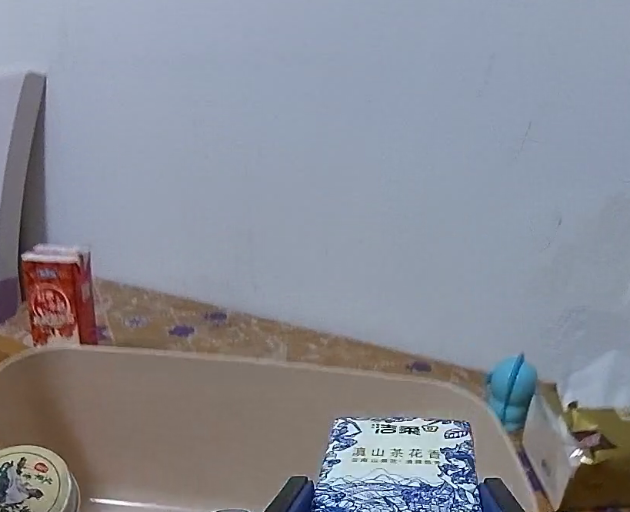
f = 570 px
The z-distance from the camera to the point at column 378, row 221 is six hundred seven millimetres.
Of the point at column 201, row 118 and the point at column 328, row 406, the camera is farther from the point at column 201, row 118.
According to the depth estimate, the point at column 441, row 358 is six hundred fourteen millimetres from the camera.
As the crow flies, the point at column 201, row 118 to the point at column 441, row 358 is three hundred ninety-three millimetres.
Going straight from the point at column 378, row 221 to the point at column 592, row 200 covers two hundred twenty-one millimetres.
